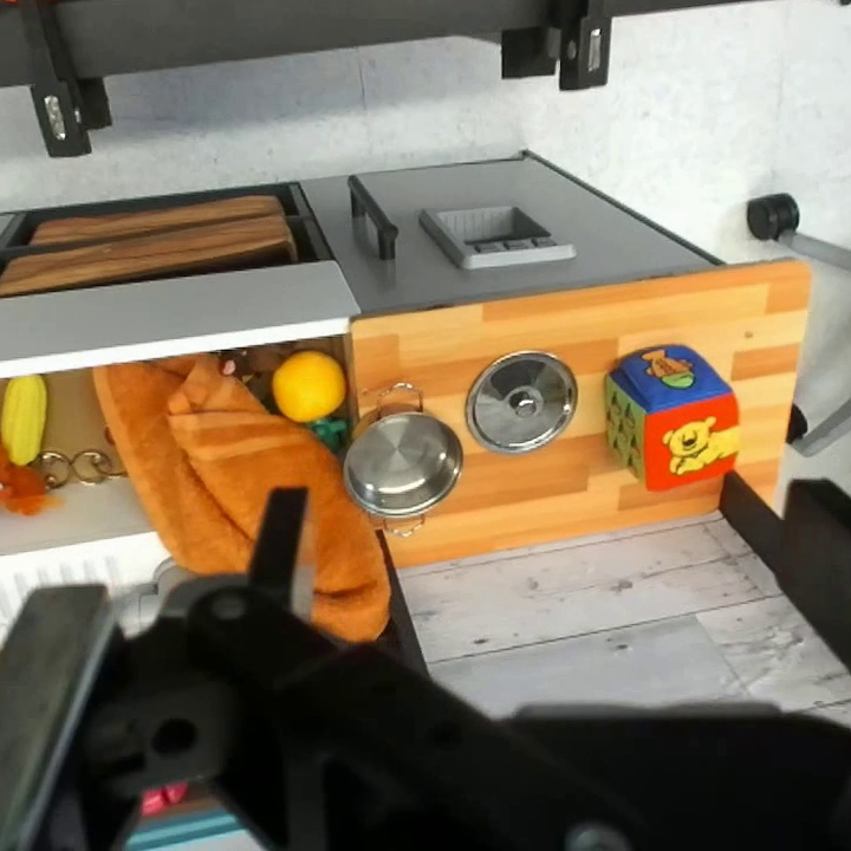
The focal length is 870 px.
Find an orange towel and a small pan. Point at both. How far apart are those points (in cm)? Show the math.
Orange towel: at (207, 450), depth ≈ 65.4 cm
Small pan: at (401, 465), depth ≈ 69.7 cm
Gap in the image plane ≈ 14.6 cm
Depth gap = 69.7 - 65.4 = 4.3 cm
Distance = sqrt(gap in the image plane^2 + depth gap^2) = sqrt(14.6^2 + 4.3^2) = 15.2 cm
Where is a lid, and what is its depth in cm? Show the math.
Location: (523, 397)
Edge pixels: (467, 402), (576, 402)
Apparent span = 576 - 467 = 109 px
Actual span ≈ 9.1 cm
Distance from the camera = focal length * actual span / apparent span = 870 * 9.1 / 109 = 72.6 cm
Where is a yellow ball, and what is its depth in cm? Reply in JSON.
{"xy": [306, 379], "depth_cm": 69.6}
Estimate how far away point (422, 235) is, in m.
0.84
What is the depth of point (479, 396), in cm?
69.5
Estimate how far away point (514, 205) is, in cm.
92.3
